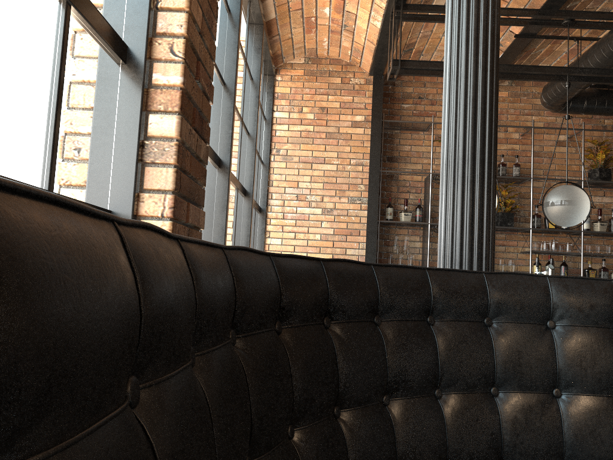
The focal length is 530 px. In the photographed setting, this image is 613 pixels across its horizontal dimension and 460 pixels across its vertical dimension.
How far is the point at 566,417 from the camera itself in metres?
1.33

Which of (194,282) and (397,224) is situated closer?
(194,282)

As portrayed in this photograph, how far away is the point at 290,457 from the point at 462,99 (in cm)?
149

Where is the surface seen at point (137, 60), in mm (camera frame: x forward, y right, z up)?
(1774, -565, 565)

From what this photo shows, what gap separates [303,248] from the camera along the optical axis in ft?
19.4

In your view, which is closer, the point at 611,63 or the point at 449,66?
the point at 449,66

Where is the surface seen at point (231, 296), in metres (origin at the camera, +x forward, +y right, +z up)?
(0.72, -0.10, -0.09)

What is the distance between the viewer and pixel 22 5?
1192 mm

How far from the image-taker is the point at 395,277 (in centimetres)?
127

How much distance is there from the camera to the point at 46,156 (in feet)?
4.36

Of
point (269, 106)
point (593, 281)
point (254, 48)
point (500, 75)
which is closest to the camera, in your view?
point (593, 281)

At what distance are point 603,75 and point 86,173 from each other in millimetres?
4233

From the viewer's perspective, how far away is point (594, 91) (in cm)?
570

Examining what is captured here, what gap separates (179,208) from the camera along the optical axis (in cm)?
183

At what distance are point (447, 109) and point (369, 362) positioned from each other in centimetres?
118

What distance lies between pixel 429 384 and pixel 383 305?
222 mm

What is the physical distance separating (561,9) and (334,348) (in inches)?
171

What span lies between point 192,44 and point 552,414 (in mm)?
1618

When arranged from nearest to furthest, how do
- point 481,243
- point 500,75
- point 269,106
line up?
1. point 481,243
2. point 500,75
3. point 269,106

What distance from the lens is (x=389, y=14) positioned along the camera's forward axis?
4.63m

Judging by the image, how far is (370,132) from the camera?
5999mm

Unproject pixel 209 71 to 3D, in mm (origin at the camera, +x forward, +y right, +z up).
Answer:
(2166, -397, 646)
